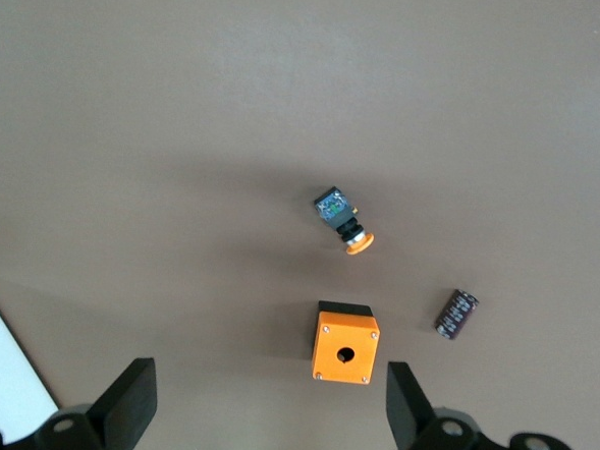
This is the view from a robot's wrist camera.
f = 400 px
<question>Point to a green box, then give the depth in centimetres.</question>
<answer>I can't find the green box in this picture.</answer>
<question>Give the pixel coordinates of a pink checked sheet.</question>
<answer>This photo doesn't show any pink checked sheet.</answer>
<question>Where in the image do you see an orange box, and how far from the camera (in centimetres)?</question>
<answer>(346, 345), 47.7 cm</answer>
